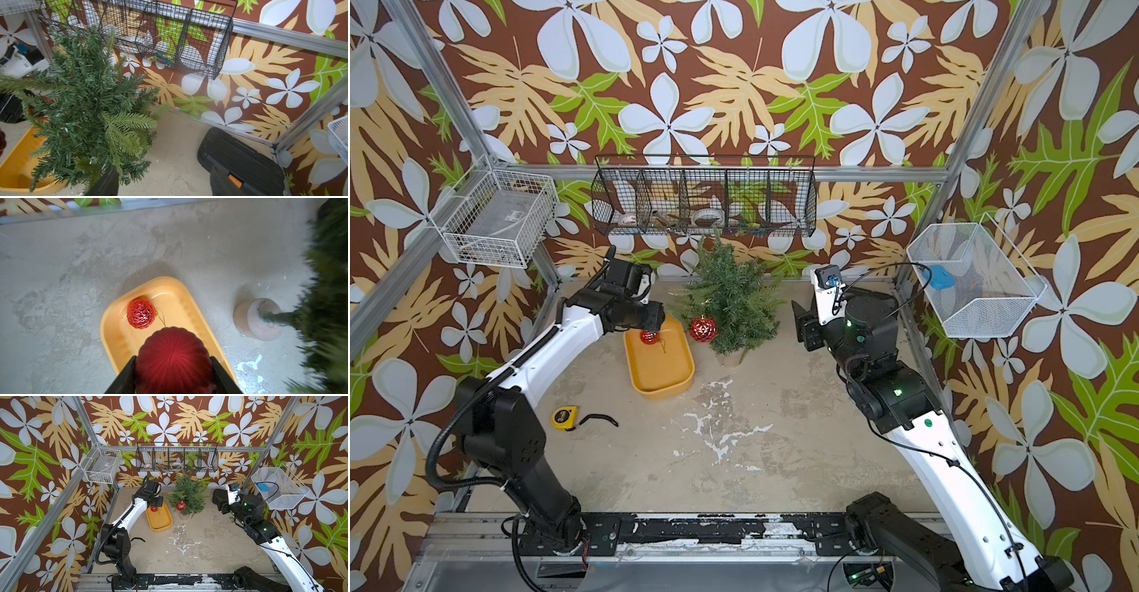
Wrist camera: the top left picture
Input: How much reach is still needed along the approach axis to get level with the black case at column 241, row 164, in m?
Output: 0.240m.
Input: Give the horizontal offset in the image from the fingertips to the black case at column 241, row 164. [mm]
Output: Right: 240mm.
